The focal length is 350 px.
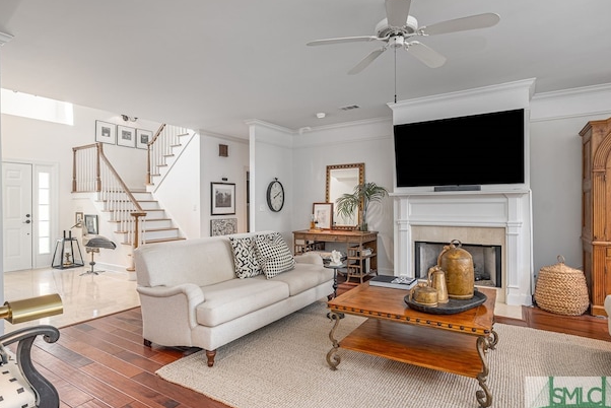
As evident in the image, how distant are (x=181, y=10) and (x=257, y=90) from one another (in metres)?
1.74

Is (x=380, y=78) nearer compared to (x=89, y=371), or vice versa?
(x=89, y=371)

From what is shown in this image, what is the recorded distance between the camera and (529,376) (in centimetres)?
247

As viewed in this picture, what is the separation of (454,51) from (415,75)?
609 mm

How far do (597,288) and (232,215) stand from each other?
5614 mm

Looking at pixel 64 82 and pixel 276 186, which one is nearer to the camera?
pixel 64 82

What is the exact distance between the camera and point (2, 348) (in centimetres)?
138

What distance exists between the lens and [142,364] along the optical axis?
272cm

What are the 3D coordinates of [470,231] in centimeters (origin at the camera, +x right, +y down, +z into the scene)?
(205, 35, 441)

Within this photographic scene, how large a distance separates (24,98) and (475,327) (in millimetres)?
8571

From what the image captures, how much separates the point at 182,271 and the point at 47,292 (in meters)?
3.14

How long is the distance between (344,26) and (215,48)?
3.71 feet

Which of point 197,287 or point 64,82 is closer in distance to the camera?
point 197,287

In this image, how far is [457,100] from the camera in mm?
4422

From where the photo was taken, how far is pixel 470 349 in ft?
7.88

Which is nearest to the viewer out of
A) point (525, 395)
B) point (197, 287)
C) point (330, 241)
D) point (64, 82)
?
point (525, 395)

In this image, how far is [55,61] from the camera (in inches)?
128

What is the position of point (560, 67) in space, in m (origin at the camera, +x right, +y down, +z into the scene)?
(2.53, -1.35, 3.52)

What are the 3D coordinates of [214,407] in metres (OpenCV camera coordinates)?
(-0.55, 1.23, 2.14)

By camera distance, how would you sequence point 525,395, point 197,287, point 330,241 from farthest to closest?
point 330,241, point 197,287, point 525,395

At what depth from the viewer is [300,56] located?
3.23m

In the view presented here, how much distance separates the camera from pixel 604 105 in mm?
4131

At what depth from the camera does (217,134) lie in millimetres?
6575
